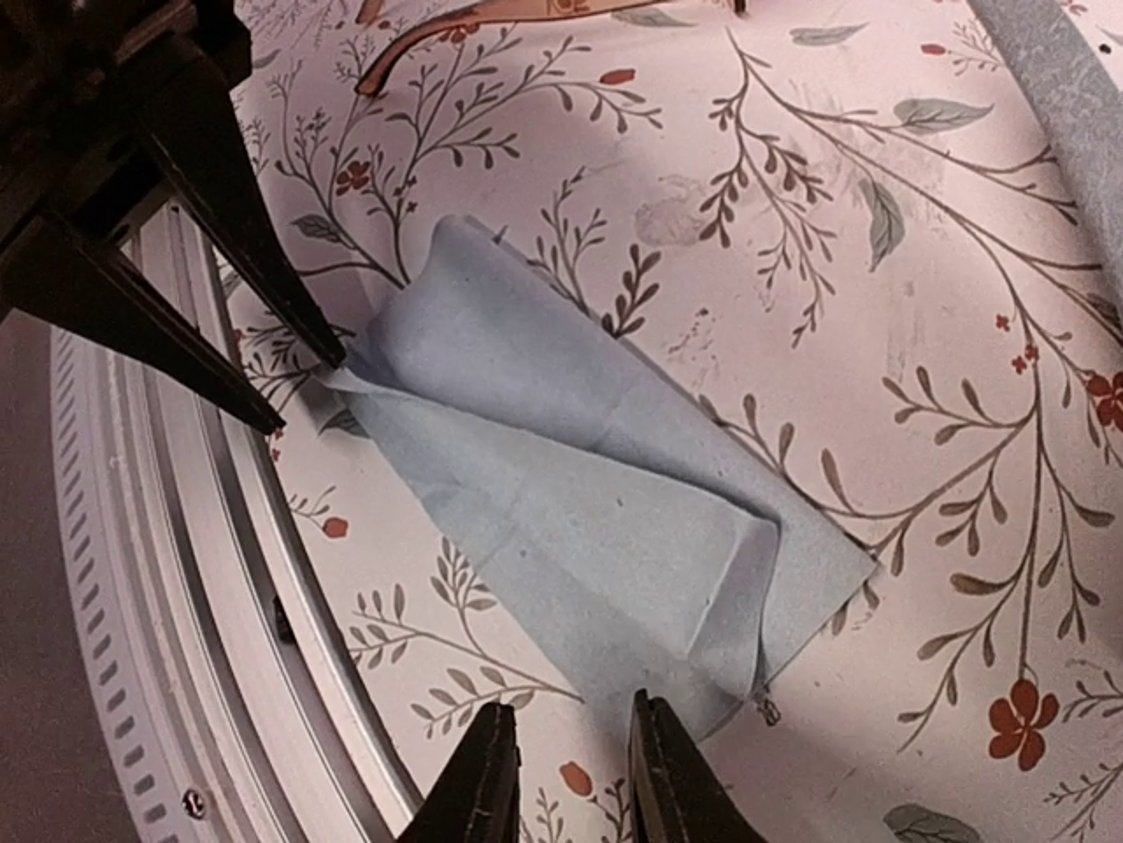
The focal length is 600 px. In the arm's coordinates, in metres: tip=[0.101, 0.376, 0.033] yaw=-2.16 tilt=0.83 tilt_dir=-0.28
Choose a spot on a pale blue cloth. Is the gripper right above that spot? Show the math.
Pale blue cloth: pixel (653, 557)
Going straight down, the gripper lands at: (608, 705)
Error right in the picture ≈ 0.011 m
Error up in the picture ≈ 0.030 m
Picture right, in the arm's axes = (cos(yaw), sin(yaw)) = (cos(-2.16), sin(-2.16)) = (-0.556, -0.831)
Picture up, in the arm's axes = (-sin(yaw), cos(yaw)) = (0.831, -0.556)
Move = error right × picture right + error up × picture up = 0.011 × (-0.556, -0.831) + 0.030 × (0.831, -0.556) = (0.019, -0.026) m
Goal = tip + move = (0.101, 0.376) + (0.019, -0.026) = (0.120, 0.350) m
Length of the move = √(0.019² + (-0.026)²) = 0.032 m
Lined up (within 0.02 m)? 0.032 ≥ 0.02, so no
